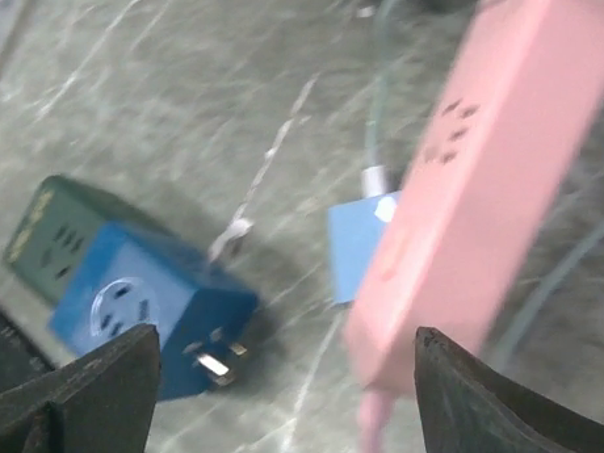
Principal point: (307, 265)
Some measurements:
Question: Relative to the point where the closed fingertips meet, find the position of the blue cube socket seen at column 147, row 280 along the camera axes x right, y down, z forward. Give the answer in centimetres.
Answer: -6.0, -1.2, 8.7

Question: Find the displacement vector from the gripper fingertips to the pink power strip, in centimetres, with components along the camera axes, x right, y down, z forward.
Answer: 6.3, -7.3, -1.6

